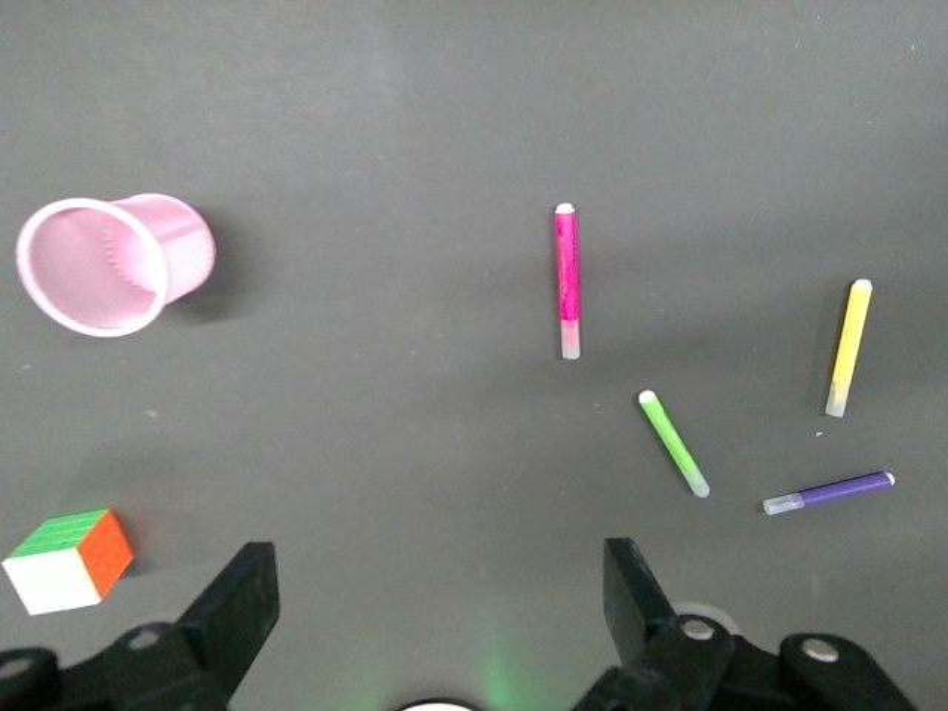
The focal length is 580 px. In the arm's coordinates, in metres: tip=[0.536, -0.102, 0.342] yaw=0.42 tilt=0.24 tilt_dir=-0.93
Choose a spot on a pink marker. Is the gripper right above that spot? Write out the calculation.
Pink marker: pixel (568, 236)
Where the gripper would land: (443, 306)
Error right in the picture ~ 0.104 m
Error up in the picture ~ 0.059 m
Picture right, in the arm's axes = (cos(yaw), sin(yaw)) = (cos(0.42), sin(0.42)) = (0.913, 0.408)
Picture up, in the arm's axes = (-sin(yaw), cos(yaw)) = (-0.408, 0.913)
Move = error right * picture right + error up * picture up = 0.104 * (0.913, 0.408) + 0.059 * (-0.408, 0.913) = (0.071, 0.096) m
New position = tip + move = (0.536, -0.102) + (0.071, 0.096) = (0.607, -0.006) m
Length of the move = sqrt(0.071**2 + 0.096**2) = 0.119 m
Lined up (within 0.02 m)? 0.119 >= 0.02, so no
